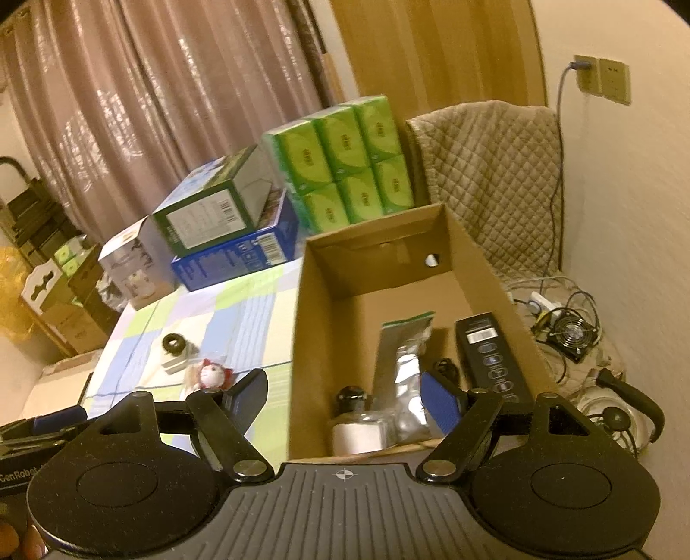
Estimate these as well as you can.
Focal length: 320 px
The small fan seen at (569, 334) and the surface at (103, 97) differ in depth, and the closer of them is the small fan seen at (569, 334).
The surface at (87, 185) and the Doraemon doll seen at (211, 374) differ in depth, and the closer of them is the Doraemon doll seen at (211, 374).
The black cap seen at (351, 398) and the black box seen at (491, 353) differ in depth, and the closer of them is the black box.
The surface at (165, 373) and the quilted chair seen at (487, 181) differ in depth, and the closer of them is the surface at (165, 373).
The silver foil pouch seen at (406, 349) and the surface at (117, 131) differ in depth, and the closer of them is the silver foil pouch seen at (406, 349).
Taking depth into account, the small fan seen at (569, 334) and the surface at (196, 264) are 0.896 m apart.
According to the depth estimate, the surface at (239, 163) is 0.613 m from the camera.
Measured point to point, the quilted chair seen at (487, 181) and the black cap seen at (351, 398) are 0.630 m apart.
